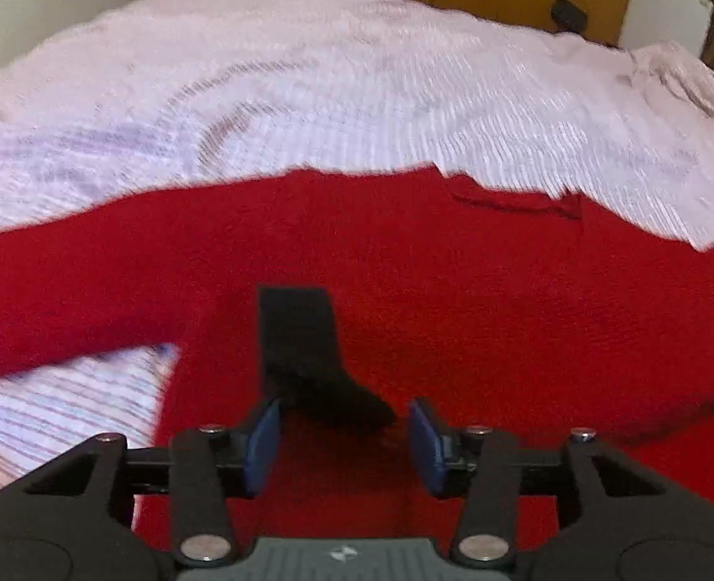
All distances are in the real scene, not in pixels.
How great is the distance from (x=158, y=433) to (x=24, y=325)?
0.379ft

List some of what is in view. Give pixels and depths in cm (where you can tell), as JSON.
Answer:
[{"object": "bed", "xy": [283, 84], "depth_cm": 54.5}, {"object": "red sweater", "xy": [473, 306], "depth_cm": 27.9}, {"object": "black sock", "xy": [313, 356]}]

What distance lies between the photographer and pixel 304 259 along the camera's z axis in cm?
29.3

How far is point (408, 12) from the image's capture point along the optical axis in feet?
3.672

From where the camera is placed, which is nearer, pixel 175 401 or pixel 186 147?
pixel 175 401

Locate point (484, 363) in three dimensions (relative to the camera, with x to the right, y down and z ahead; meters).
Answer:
(0.069, 0.039, 0.246)

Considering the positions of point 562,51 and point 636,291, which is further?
point 562,51

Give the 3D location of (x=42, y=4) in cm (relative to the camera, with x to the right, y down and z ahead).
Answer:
(-148.0, -138.2, 156.1)

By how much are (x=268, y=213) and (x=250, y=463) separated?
0.803 ft

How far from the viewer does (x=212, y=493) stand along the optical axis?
0.074 meters

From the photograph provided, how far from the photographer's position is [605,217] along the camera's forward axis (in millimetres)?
396

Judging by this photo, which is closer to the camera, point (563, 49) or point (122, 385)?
point (122, 385)

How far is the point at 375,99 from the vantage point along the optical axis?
532 mm

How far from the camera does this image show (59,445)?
17.3 centimetres

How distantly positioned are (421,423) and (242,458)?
0.051 meters

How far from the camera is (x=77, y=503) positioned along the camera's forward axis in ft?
0.207

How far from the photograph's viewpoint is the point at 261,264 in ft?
0.927

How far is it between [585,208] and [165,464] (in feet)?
1.362
